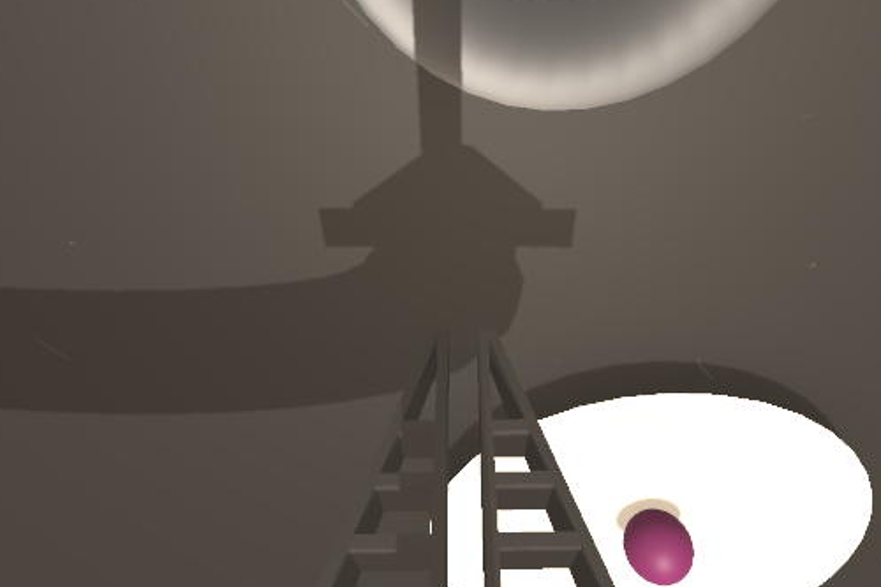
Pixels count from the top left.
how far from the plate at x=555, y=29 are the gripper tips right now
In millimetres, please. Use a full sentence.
From the end effector fingertips to the plate at x=555, y=29 it is 122 millimetres.
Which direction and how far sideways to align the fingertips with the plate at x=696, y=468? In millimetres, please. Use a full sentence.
For the fingers to line up with the plate at x=696, y=468, the hand should shift 136 millimetres right.
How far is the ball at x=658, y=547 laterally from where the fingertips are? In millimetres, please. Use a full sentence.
The left/right displacement of the ball at x=658, y=547 relative to the tool tip is 109 millimetres right.
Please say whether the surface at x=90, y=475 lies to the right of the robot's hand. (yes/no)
no
